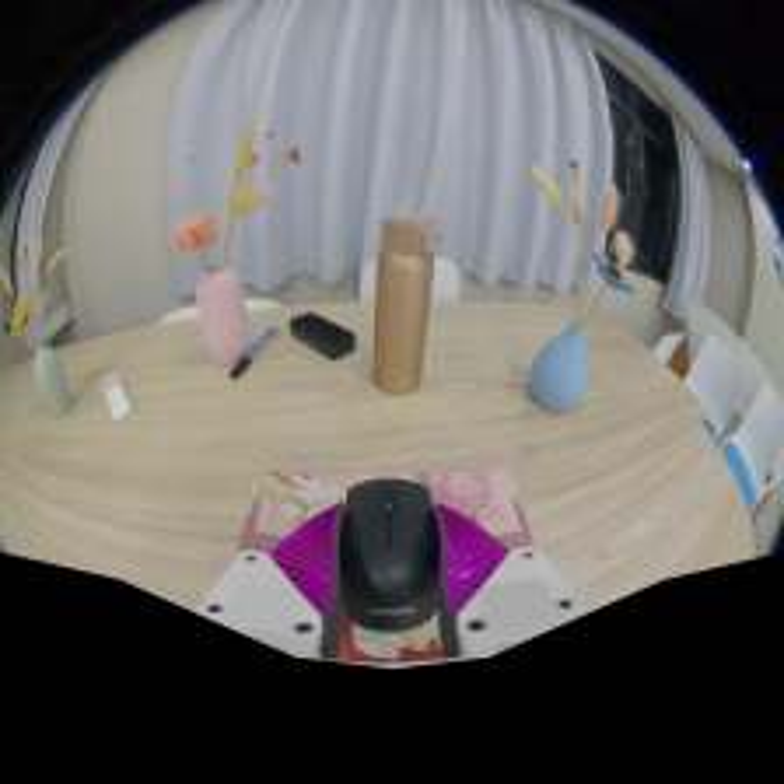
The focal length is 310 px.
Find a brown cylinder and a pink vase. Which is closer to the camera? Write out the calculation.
Brown cylinder: at (407, 257), depth ≈ 28.8 cm
Pink vase: at (218, 292), depth ≈ 34.4 cm
Comparison: 28.8 < 34.4
Closer: brown cylinder
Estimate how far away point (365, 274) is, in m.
0.884
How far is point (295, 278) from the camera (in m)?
0.938
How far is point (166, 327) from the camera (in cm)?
51.9
